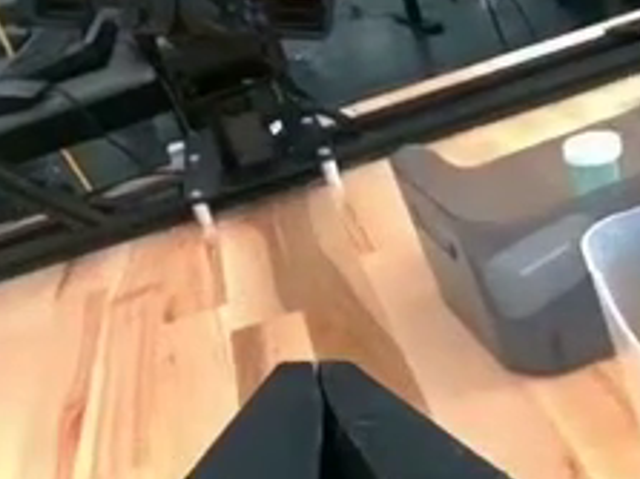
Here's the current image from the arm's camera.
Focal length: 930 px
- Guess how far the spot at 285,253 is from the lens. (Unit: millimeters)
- 632 mm.
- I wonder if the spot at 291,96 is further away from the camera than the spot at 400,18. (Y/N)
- N
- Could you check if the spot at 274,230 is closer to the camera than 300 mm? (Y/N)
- N
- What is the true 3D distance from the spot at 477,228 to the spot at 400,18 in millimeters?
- It comes to 2983 mm.
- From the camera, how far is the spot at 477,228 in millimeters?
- The spot at 477,228 sits about 393 mm away.
